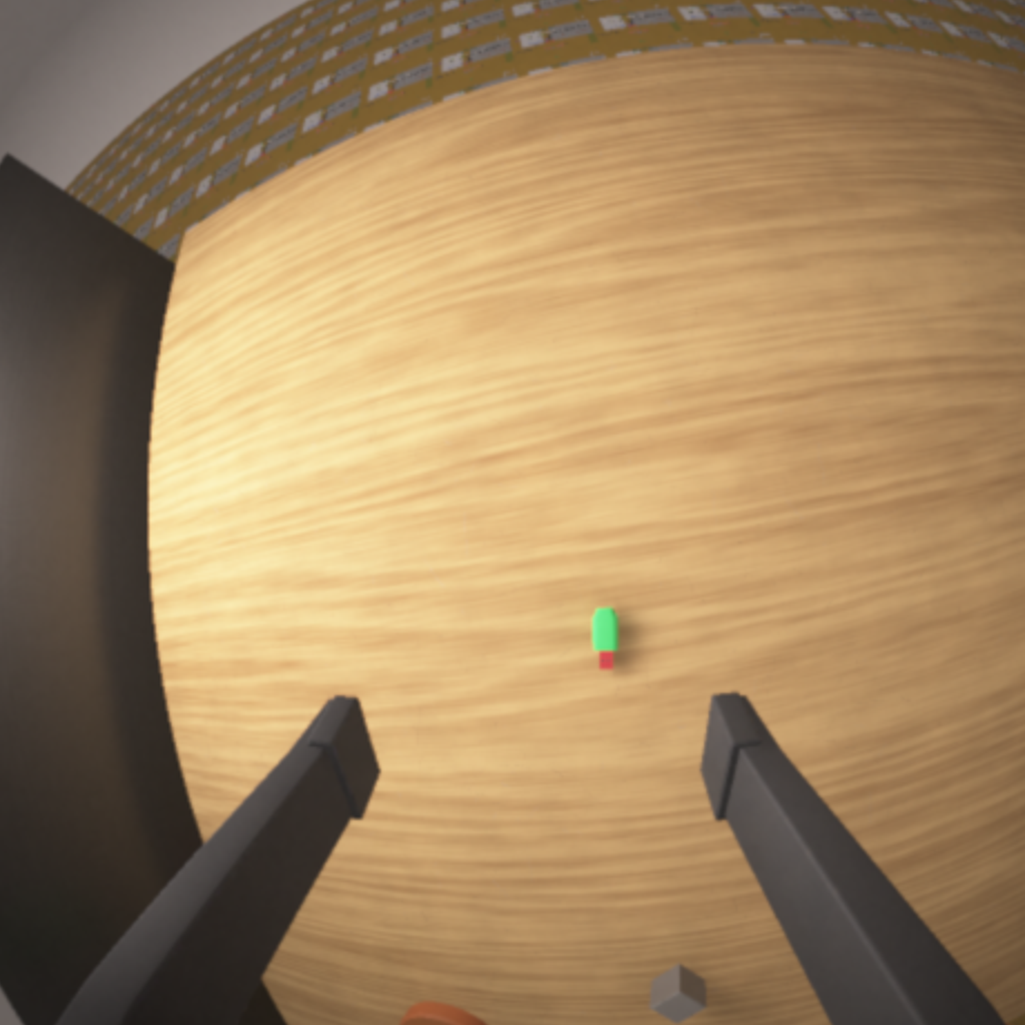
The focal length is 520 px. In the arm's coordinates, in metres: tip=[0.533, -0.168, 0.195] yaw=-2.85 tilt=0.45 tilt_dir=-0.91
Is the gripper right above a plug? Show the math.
Plug: pixel (604, 636)
Spot straight below the gripper: (611, 644)
Offset right in the picture ~ -0.004 m
Offset up in the picture ~ 0.005 m
Picture right, in the arm's axes = (cos(yaw), sin(yaw)) = (cos(-2.85), sin(-2.85)) = (-0.958, -0.287)
Picture up, in the arm's axes = (-sin(yaw), cos(yaw)) = (0.287, -0.958)
Move = offset right * picture right + offset up * picture up = -0.004 * (-0.958, -0.287) + 0.005 * (0.287, -0.958) = (0.005, -0.004) m
Target = tip + move = (0.533, -0.168) + (0.005, -0.004) = (0.538, -0.172) m
Length of the move = sqrt(0.005**2 + (-0.004)**2) = 0.006 m
Lined up (within 0.02 m)? 0.006 < 0.02, so yes
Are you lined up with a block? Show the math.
Block: pixel (678, 994)
Spot straight below the gripper: (611, 644)
Offset right in the picture ~ 0.045 m
Offset up in the picture ~ -0.256 m
Picture right, in the arm's axes = (cos(yaw), sin(yaw)) = (cos(-2.85), sin(-2.85)) = (-0.958, -0.287)
Picture up, in the arm's axes = (-sin(yaw), cos(yaw)) = (0.287, -0.958)
Move = offset right * picture right + offset up * picture up = 0.045 * (-0.958, -0.287) + (-0.256) * (0.287, -0.958) = (-0.117, 0.232) m
Target = tip + move = (0.533, -0.168) + (-0.117, 0.232) = (0.416, 0.064) m
Length of the move = sqrt((-0.117)**2 + 0.232**2) = 0.260 m
Lined up (within 0.02 m)? 0.260 >= 0.02, so no
